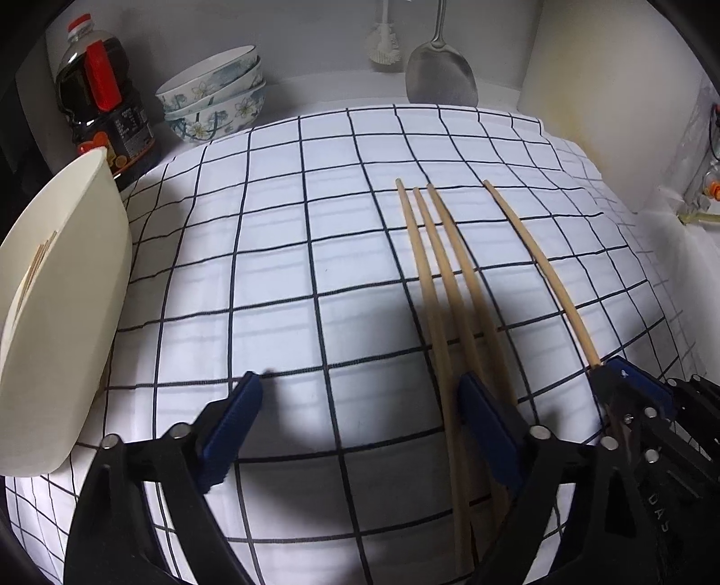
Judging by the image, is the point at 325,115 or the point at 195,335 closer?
the point at 195,335

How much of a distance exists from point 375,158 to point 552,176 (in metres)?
0.192

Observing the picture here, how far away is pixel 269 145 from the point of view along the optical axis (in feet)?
0.687

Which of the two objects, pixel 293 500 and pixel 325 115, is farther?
pixel 325 115

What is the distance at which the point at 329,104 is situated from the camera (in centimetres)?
29.9

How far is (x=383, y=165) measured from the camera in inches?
8.11

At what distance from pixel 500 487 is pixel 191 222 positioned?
0.252 m

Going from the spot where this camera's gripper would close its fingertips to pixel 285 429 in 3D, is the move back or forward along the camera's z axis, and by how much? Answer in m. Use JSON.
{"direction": "back", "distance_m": 0.021}

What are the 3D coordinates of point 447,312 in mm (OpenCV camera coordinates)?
(45, 6, 137)

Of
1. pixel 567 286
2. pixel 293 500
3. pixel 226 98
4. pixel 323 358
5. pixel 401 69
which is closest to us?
pixel 293 500

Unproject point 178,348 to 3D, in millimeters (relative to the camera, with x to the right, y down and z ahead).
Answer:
(-99, 26, 126)

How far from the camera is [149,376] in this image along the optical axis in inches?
4.57

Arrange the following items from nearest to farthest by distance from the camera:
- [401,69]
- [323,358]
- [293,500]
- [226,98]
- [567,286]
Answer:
1. [293,500]
2. [323,358]
3. [567,286]
4. [226,98]
5. [401,69]

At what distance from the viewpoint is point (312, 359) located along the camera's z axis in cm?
12.6

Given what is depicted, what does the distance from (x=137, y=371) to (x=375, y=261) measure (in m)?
0.155

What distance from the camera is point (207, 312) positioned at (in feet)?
0.451

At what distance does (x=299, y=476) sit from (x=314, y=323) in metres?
0.074

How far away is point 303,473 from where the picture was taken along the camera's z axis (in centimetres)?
9.9

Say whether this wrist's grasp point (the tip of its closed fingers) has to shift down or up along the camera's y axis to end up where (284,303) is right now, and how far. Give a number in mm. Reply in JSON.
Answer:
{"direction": "up", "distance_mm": 33}

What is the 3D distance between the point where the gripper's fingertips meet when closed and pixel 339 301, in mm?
38

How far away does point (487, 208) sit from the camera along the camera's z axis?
183 millimetres

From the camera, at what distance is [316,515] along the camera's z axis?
0.089 meters

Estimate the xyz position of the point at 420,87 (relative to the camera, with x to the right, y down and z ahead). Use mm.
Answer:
(68, -237, 235)

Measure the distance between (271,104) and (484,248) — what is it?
324 millimetres

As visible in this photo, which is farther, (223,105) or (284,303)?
(223,105)

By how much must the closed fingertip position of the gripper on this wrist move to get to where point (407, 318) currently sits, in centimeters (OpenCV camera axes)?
(2.4, -2.6, 0.7)

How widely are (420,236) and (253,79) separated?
0.232 m
